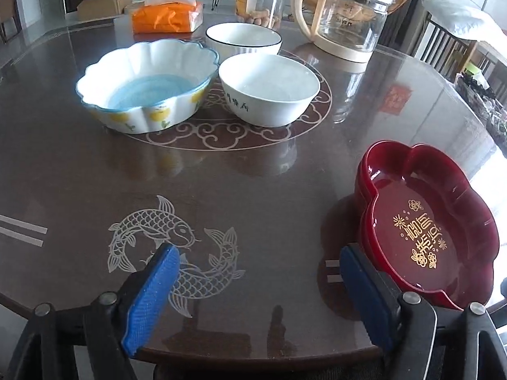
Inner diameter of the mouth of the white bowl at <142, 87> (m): 0.163
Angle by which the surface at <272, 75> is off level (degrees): 49
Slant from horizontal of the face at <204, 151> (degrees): 0
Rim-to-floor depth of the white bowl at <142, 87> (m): 0.044
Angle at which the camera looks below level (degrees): 54
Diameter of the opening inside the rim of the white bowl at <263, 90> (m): 0.104
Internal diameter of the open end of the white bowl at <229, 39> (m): 0.105
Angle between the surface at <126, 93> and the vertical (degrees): 86
